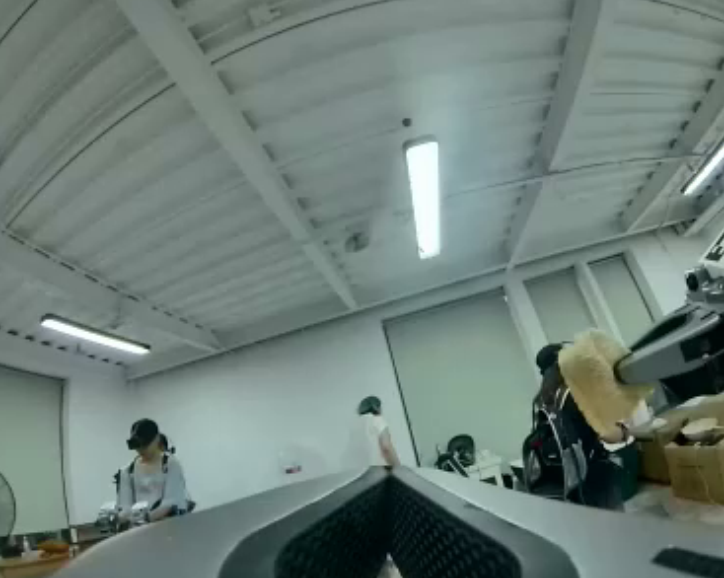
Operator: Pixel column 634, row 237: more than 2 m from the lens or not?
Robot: Yes.
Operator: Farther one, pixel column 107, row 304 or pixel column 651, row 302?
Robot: Pixel column 651, row 302.
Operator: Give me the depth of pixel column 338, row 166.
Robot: Around 1.91 m.
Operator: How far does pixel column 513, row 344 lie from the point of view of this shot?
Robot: Around 3.19 m.
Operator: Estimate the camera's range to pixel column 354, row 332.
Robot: Around 3.59 m.
